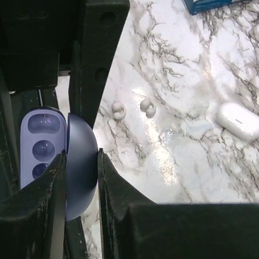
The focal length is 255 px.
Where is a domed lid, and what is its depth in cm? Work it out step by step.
Location: (82, 182)
Opposite edges: (80, 215), (82, 119)
Apparent size = sqrt((82 - 80)^2 + (215 - 119)^2) = 96 px
Real size ≈ 5.4 cm
Distance from the camera = focal length * real size / apparent size = 255 * 5.4 / 96 = 14.3 cm
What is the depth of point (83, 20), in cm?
12.1
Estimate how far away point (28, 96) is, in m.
0.466
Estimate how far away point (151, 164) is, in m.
0.382
